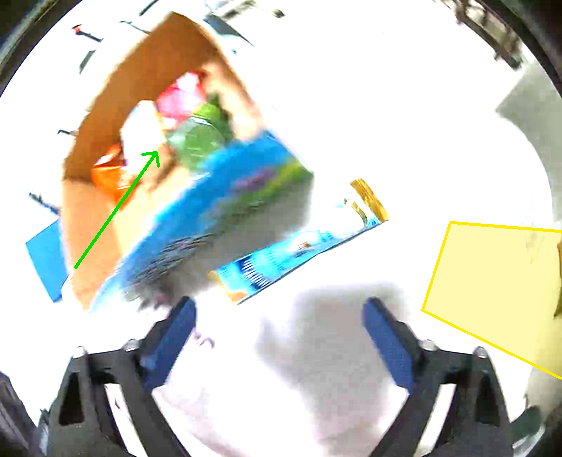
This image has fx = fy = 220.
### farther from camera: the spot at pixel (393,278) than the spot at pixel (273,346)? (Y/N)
N

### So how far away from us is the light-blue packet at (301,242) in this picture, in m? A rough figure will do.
0.20 m

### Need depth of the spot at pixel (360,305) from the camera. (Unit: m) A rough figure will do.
0.20 m

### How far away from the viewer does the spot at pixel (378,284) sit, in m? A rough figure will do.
0.19 m

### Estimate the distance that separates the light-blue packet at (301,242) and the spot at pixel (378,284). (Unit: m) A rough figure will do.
0.09 m

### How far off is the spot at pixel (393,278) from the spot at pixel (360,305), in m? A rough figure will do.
0.04 m

